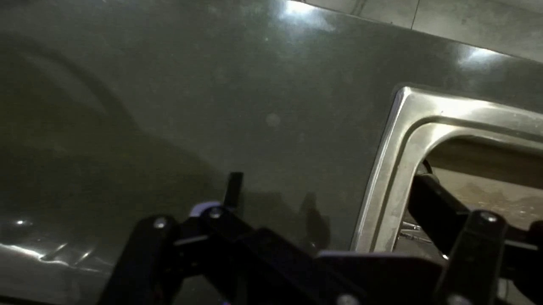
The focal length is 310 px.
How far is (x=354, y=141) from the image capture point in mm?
302

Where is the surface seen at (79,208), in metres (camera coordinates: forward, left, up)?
(0.293, 0.181, -0.052)

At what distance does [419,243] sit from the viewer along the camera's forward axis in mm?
465

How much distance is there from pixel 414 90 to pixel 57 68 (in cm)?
32.5

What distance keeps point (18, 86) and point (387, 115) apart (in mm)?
335

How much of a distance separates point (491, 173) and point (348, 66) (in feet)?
1.04

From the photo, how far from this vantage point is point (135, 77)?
0.28 meters

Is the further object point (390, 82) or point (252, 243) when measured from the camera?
point (390, 82)

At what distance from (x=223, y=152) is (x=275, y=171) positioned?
0.05m

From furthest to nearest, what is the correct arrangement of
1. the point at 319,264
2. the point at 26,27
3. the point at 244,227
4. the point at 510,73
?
the point at 510,73
the point at 26,27
the point at 244,227
the point at 319,264

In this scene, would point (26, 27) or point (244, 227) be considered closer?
point (244, 227)

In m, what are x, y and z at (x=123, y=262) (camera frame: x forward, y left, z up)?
(0.089, 0.042, -0.031)

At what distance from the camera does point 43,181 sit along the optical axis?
0.940 ft

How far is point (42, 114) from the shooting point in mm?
277

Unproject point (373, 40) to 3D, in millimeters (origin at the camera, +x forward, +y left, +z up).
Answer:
(288, -94, 104)

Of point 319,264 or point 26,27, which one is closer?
point 319,264

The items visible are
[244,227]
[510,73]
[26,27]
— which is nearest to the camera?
[244,227]

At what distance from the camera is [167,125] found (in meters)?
0.29

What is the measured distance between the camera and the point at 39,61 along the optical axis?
27.1cm

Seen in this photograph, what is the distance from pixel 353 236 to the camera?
314 millimetres

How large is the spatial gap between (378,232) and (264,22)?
23.1 centimetres

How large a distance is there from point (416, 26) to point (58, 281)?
1.26m

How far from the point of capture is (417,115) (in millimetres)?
304
